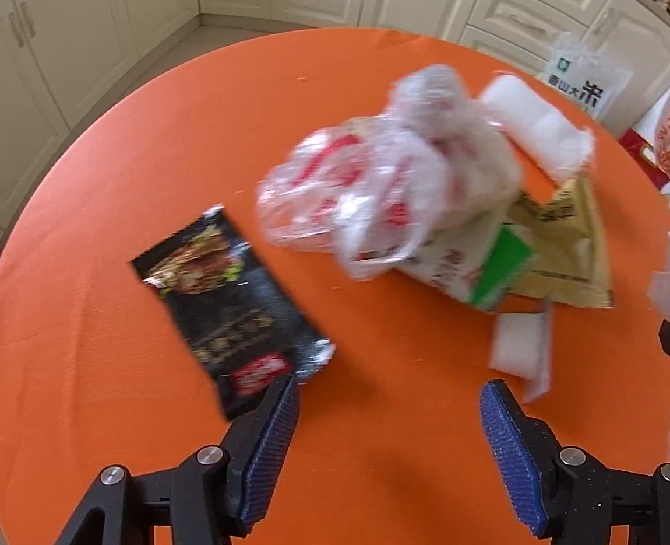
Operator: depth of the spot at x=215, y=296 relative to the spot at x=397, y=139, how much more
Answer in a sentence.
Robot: I'd say 3.0 centimeters.
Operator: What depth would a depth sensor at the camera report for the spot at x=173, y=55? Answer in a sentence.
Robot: I'd say 136.5 centimeters.
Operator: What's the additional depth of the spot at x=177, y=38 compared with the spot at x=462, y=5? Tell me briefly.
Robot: 35.8 centimeters.
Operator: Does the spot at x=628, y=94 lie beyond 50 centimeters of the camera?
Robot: Yes
